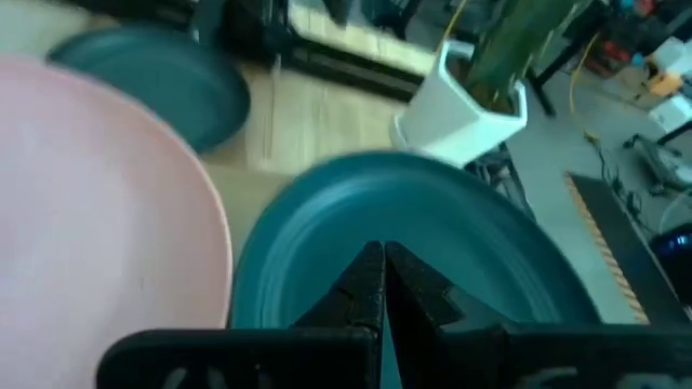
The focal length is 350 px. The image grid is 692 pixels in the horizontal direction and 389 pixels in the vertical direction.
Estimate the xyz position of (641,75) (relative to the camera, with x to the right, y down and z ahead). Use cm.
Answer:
(337.2, -139.5, 403.9)

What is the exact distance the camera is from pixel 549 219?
6.565 feet

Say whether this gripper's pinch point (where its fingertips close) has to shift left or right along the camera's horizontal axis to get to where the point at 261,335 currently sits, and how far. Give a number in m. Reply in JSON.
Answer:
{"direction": "left", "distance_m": 0.020}

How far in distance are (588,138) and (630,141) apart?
56.3 centimetres

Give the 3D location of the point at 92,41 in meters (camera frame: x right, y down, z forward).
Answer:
(-0.273, -0.160, 0.362)

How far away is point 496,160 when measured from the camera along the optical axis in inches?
21.25

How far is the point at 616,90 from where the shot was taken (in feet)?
12.215

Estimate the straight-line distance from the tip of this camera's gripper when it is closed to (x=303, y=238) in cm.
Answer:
7.6

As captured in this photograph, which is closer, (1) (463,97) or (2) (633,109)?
(1) (463,97)

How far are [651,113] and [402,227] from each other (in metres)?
4.865

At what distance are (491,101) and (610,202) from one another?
8.355ft

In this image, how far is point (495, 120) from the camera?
0.402 metres

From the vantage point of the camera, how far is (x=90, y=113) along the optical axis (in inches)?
6.12

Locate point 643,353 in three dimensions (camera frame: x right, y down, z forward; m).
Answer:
(0.029, 0.016, 0.035)

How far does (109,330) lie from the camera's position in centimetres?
13.5

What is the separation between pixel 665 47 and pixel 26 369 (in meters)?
5.588

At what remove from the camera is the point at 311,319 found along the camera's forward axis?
60 millimetres

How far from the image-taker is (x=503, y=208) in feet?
0.738

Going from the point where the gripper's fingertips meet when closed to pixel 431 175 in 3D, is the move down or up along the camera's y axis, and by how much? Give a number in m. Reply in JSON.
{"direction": "up", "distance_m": 0.030}

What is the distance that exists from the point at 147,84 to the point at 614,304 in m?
2.275

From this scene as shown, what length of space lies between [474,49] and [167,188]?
1.385 ft

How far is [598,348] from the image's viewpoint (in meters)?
0.035

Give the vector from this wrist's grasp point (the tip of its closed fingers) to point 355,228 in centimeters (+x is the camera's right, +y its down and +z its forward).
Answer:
(-0.9, 0.0, 8.7)

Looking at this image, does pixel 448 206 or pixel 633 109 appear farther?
pixel 633 109

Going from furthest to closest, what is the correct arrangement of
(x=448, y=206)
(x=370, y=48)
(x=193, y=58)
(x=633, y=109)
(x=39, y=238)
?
(x=633, y=109)
(x=370, y=48)
(x=193, y=58)
(x=448, y=206)
(x=39, y=238)

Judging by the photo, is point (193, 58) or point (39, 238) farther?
point (193, 58)

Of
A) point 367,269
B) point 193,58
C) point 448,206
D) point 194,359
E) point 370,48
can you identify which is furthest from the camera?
point 370,48
